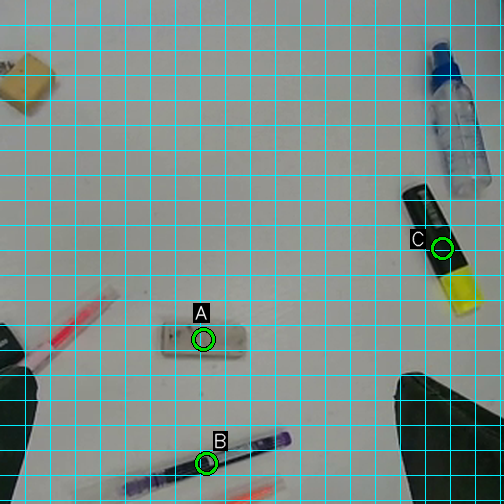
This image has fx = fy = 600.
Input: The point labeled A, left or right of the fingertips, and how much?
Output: Left 0.6 in.
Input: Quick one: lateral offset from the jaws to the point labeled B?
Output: Left 0.4 in.
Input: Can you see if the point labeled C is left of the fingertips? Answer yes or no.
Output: No.
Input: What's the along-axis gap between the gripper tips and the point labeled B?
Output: 3.1 in.
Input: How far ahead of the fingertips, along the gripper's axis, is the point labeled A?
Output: 5.7 in.
